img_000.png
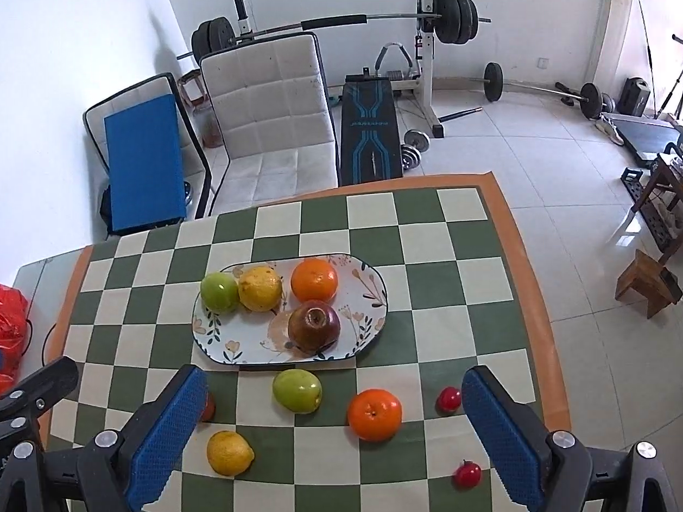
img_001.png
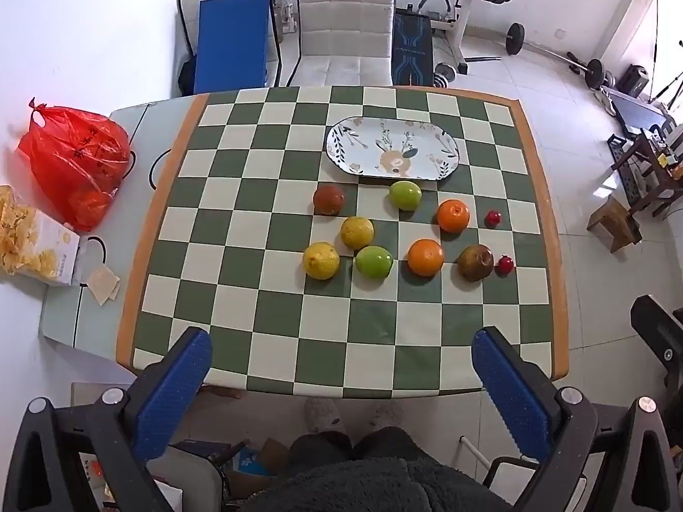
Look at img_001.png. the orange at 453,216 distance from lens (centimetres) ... 54.4
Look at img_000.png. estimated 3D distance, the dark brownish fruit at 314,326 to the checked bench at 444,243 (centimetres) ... 25.2
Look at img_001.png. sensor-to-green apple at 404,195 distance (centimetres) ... 56.0
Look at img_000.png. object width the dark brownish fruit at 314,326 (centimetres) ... 6.4
